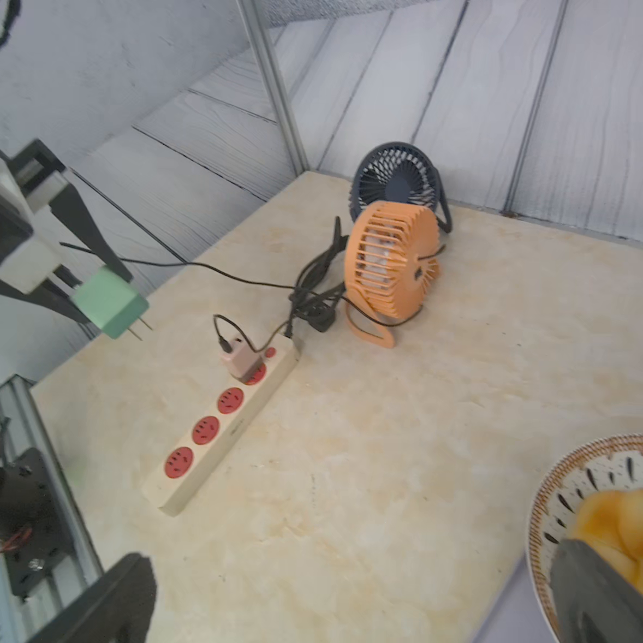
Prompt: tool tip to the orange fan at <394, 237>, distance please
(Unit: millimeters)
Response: The gap is 360 mm.

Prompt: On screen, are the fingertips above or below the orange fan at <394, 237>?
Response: The fingertips appear below the orange fan at <394, 237> in the image.

